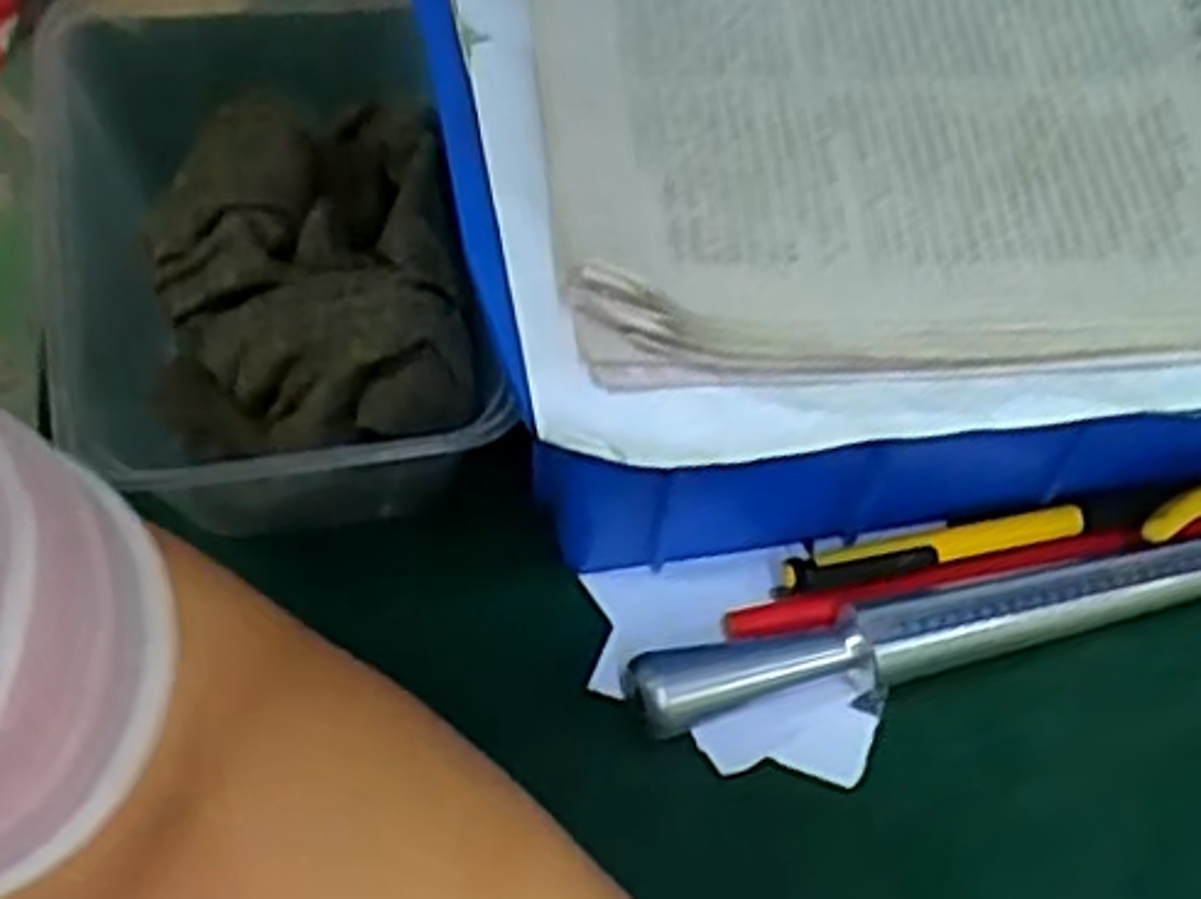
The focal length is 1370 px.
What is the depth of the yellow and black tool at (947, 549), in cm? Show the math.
Opposite edges: (778, 577), (1086, 514)
Physical span parallel to the image plane ~ 8.6 cm
Span in the image = sqrt((1086 - 778)**2 + (577 - 514)**2) = 314 px
Distance from the camera = focal length * physical span / span in the image = 1370 * 8.6 / 314 = 37.5 cm
